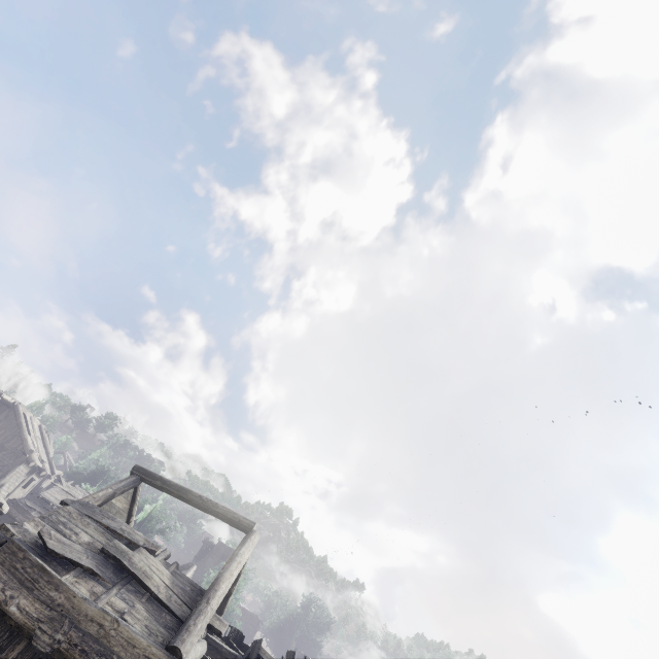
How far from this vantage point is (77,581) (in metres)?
6.98

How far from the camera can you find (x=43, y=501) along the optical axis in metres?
26.5

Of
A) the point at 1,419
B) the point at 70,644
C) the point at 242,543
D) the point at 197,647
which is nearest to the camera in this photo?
the point at 70,644

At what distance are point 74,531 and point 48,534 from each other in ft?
2.76

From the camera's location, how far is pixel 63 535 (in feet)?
25.8

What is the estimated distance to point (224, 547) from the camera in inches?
1763

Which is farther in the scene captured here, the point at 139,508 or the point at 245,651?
the point at 139,508

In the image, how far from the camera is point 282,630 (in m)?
48.1

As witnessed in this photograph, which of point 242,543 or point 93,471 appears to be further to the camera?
point 93,471

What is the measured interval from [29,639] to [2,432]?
110 feet

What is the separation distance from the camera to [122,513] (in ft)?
39.2

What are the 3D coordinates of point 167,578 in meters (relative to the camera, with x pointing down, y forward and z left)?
(6.17, 8.17, 4.02)

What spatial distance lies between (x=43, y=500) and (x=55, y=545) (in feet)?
89.6

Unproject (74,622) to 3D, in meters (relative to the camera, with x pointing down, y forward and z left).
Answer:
(5.66, 6.37, 4.92)

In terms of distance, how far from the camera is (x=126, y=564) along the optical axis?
7727 millimetres

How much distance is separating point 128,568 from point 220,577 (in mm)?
2283

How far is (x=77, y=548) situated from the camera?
7.54 metres

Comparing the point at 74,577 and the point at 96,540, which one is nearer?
the point at 74,577

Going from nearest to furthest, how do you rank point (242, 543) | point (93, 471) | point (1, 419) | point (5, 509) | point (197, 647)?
point (197, 647) → point (242, 543) → point (5, 509) → point (1, 419) → point (93, 471)

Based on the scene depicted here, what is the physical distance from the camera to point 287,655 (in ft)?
43.4

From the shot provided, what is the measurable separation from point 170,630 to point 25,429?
110ft

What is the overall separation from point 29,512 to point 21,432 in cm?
856

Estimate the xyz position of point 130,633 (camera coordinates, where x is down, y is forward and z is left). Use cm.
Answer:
(592, 641, 388)
